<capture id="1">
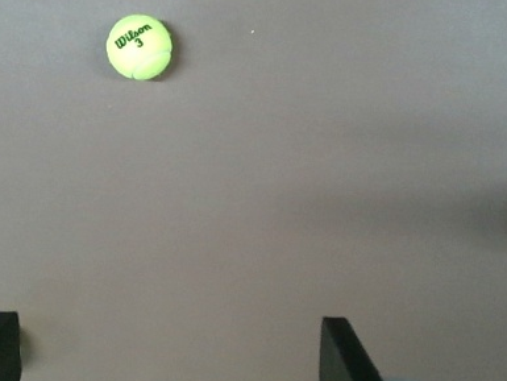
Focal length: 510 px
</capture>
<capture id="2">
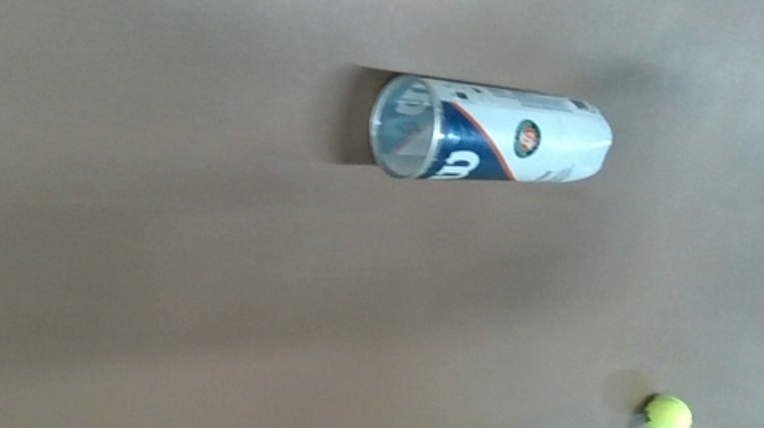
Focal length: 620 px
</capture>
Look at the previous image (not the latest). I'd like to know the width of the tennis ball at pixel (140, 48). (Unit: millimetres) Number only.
68
